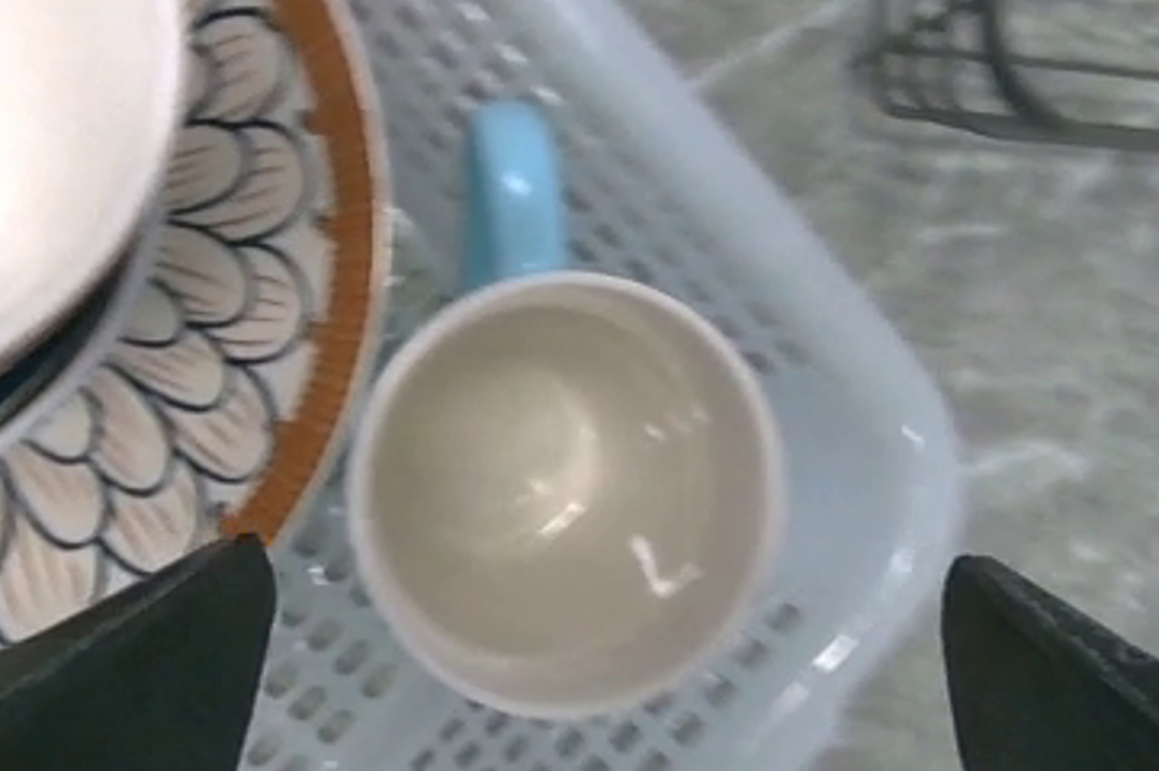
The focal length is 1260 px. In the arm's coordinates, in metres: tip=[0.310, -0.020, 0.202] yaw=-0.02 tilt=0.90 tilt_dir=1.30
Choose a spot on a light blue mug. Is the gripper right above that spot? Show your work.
Light blue mug: at (569, 473)
Spot straight below the gripper: (425, 476)
Error right in the image ~ 0.023 m
Error up in the image ~ 0.004 m
Image right, in the arm's axes = (cos(yaw), sin(yaw)) = (cos(-0.02), sin(-0.02)) = (1.000, -0.020)
Image up, in the arm's axes = (-sin(yaw), cos(yaw)) = (0.020, 1.000)
Move = error right * image right + error up * image up = 0.023 * (1.000, -0.020) + 0.004 * (0.020, 1.000) = (0.023, 0.004) m
New position = tip + move = (0.310, -0.020) + (0.023, 0.004) = (0.333, -0.016) m
Length of the move = sqrt(0.023**2 + 0.004**2) = 0.023 m
Lined up (within 0.02 m)? 0.023 >= 0.02, so no
